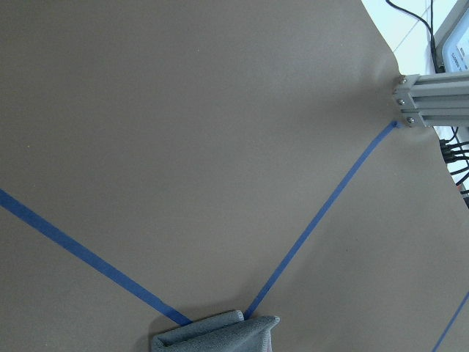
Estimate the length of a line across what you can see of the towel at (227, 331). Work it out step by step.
Physical size ≈ 11.3 cm
Edges: (168, 331), (270, 331)
Size in pixels = 270 − 168 = 102 px
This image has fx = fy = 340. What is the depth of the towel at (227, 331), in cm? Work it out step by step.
Distance from the camera = focal length × physical size / size in pixels = 340 × 11.3 / 102 = 37.7 cm
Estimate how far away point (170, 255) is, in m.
0.335
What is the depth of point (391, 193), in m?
0.474
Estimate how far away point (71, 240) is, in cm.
29.1
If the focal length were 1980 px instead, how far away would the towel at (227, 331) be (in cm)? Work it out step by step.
Distance from the camera = focal length × physical size / size in pixels = 1980 × 11.3 / 102 = 219.4 cm
